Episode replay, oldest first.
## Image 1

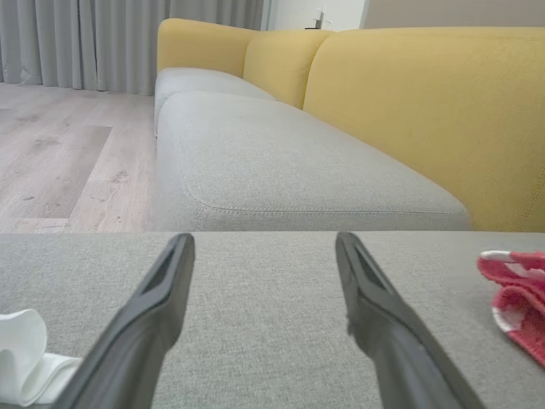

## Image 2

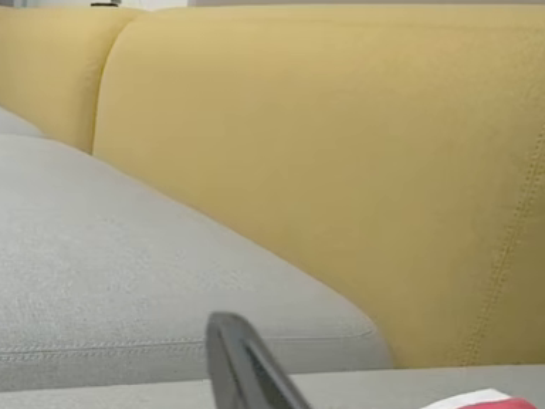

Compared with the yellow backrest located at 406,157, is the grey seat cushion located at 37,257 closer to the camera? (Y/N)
Y.
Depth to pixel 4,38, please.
231.8 centimetres.
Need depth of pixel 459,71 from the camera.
83.2 centimetres.
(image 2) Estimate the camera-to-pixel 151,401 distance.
41.5 centimetres.
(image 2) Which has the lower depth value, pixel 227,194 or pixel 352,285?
Pixel 352,285.
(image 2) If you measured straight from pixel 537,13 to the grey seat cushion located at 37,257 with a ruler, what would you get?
57.4 centimetres.
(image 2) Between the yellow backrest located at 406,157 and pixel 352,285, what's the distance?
16.1 centimetres.
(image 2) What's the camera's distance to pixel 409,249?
83.4 centimetres.
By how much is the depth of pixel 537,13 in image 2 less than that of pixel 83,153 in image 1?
75.7 centimetres.
